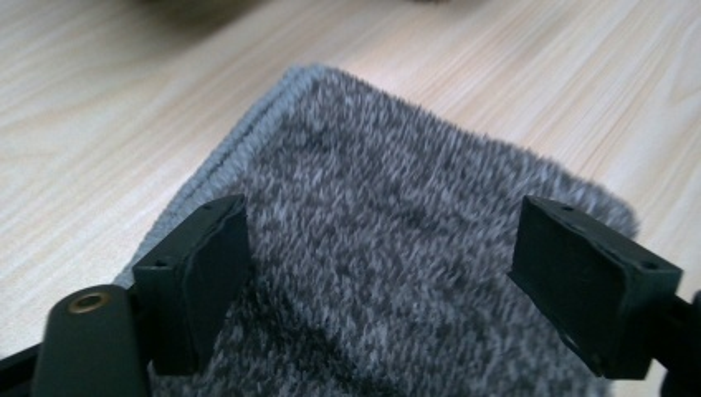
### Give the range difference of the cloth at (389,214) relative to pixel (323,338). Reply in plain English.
The cloth at (389,214) is farther from the camera than pixel (323,338) by 2.3 cm.

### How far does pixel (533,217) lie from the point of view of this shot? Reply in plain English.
From where the picture was taken, pixel (533,217) is about 8.8 cm away.

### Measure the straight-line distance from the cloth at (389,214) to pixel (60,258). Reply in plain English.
The distance from the cloth at (389,214) to pixel (60,258) is 11.5 cm.

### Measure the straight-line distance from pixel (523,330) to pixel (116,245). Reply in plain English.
A straight line from pixel (523,330) to pixel (116,245) would be 13.6 cm long.

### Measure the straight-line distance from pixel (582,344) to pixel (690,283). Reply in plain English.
The direct distance between pixel (582,344) and pixel (690,283) works out to 9.8 cm.

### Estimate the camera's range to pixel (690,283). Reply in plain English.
From the lens, pixel (690,283) is about 13.1 cm away.

